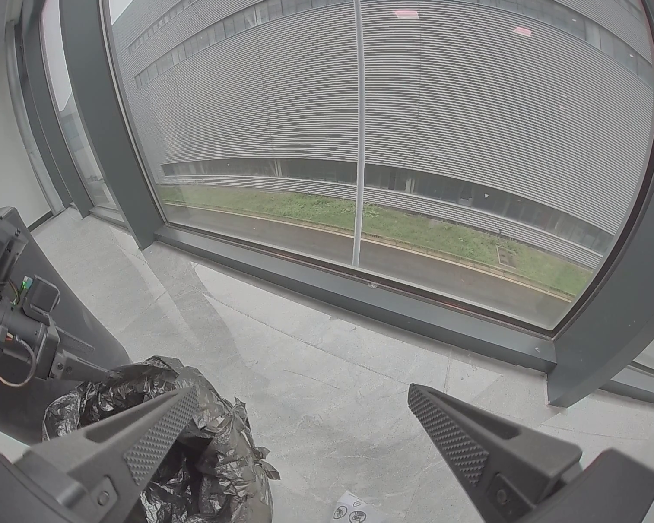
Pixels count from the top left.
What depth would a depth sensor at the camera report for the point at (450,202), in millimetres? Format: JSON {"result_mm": 386}
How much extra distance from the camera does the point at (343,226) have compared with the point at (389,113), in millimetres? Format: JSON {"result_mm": 173}
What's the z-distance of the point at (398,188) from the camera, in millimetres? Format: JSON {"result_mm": 416}
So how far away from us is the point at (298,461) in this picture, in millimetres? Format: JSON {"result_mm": 285}
